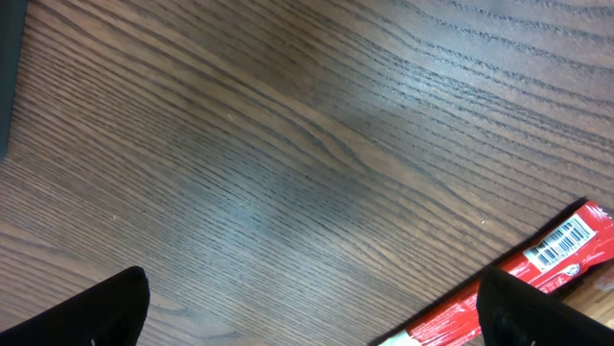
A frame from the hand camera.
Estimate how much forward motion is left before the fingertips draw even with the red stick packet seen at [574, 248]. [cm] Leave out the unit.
5.9
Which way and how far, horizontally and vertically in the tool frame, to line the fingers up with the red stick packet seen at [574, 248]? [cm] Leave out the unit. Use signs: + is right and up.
(+14.2, -3.5)
